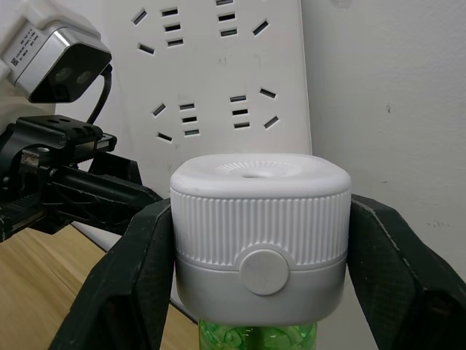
0.1 m of clearance, enough for the mosquito repellent heater located at (258, 219)? Format: JSON
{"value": true}
Looking at this photo, what's the depth of the mosquito repellent heater located at (258, 219)? Report lengths in meters. Round it. Format: JSON
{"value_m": 0.07}
